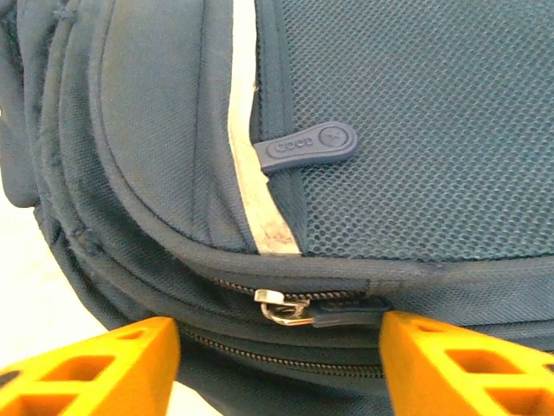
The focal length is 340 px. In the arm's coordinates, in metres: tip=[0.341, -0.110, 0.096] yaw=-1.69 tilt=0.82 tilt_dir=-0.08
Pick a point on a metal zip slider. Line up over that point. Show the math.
Metal zip slider: at (277, 305)
Where the gripper would land: (276, 329)
Error right in the picture ≈ 0.000 m
Error up in the picture ≈ 0.005 m
Picture right, in the arm's axes = (cos(yaw), sin(yaw)) = (cos(-1.69), sin(-1.69)) = (-0.119, -0.993)
Picture up, in the arm's axes = (-sin(yaw), cos(yaw)) = (0.993, -0.119)
Move = error right × picture right + error up × picture up = 0.000 × (-0.119, -0.993) + 0.005 × (0.993, -0.119) = (0.005, -0.001) m
Target = tip + move = (0.341, -0.110) + (0.005, -0.001) = (0.346, -0.111) m
Distance to move = √(0.005² + (-0.001)²) = 0.005 m
Lined up before moving (within 0.02 m)? 0.005 < 0.02, so yes
